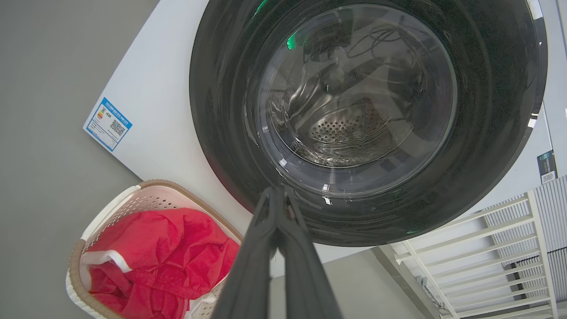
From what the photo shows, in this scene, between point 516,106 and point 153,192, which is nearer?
point 516,106

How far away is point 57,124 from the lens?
0.394 m

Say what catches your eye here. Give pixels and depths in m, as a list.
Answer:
- bare perforated steel drum (345,128): 0.366 m

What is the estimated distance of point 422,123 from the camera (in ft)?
1.061

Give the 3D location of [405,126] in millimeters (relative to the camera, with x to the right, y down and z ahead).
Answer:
(196, -46, 337)

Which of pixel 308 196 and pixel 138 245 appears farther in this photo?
pixel 308 196

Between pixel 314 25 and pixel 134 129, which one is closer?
pixel 314 25

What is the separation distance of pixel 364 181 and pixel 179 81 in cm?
35.0

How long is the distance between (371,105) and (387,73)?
51 mm

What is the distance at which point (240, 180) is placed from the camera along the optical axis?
0.369m

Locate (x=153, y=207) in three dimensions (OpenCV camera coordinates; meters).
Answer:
(-0.223, 0.090, 0.376)

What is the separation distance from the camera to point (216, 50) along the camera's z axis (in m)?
0.266

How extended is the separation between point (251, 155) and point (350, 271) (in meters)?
0.933

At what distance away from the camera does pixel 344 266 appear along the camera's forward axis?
0.996 m

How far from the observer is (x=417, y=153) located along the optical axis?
339 millimetres

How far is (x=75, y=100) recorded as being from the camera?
436 millimetres

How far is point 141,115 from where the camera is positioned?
373mm

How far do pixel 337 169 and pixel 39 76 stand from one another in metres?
0.611
